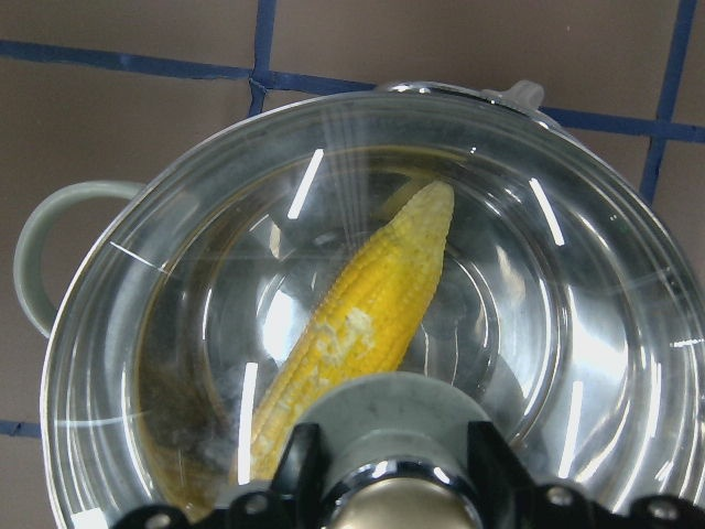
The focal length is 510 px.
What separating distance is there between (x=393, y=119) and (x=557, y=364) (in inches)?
5.92

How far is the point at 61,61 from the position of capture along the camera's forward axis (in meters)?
0.294

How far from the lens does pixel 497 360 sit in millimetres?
283

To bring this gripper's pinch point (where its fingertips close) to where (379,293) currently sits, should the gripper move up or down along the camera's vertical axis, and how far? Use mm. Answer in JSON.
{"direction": "up", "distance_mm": 45}

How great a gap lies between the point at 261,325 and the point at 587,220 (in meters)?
0.172

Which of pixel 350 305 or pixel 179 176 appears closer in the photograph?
pixel 179 176

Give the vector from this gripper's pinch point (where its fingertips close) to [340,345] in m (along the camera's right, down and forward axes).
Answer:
(-0.018, -0.021, 0.071)

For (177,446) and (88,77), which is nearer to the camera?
(177,446)

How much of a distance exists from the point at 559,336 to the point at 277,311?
14.8cm

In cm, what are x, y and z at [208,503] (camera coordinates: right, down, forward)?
(-6.4, 10.5, 22.5)

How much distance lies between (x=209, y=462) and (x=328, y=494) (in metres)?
0.134

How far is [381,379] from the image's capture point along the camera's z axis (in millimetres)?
155

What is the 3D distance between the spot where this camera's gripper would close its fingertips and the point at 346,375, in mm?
71

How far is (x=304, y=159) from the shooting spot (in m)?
0.203

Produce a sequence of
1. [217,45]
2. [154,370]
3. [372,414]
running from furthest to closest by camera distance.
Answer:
[217,45], [154,370], [372,414]

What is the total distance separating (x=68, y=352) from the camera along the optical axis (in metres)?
0.184

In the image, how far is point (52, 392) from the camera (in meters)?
0.182

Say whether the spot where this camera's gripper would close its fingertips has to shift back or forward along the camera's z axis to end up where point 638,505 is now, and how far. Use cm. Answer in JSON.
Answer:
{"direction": "back", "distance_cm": 5.6}

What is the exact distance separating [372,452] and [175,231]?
0.379 feet

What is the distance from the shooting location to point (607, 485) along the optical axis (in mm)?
216

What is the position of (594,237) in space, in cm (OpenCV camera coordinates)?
(9.5, -1.1, 20.3)

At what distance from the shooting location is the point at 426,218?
0.234 meters

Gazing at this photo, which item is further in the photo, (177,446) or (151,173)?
(151,173)

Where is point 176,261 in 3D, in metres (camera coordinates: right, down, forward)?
(-0.073, -0.001, 0.209)

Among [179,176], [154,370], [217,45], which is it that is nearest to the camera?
[179,176]

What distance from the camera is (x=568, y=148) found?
187mm

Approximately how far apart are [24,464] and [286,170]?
29.1cm
